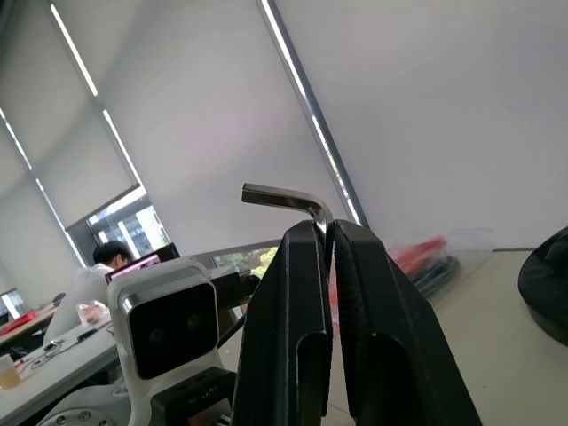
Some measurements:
Q: what depth is pixel (429, 295) at
A: 22.0 inches
Q: What's the distance to pixel (317, 277) from the camera position?
A: 2.7 inches
Q: In the actual world, pixel (368, 204) is how far from pixel (314, 209)?
A: 35.8 inches
Q: Now determine: pixel (314, 209) or pixel (368, 204), which is farther from the camera?
A: pixel (368, 204)
Q: I want to know how far pixel (335, 165) is from pixel (540, 339).
A: 26.7 inches
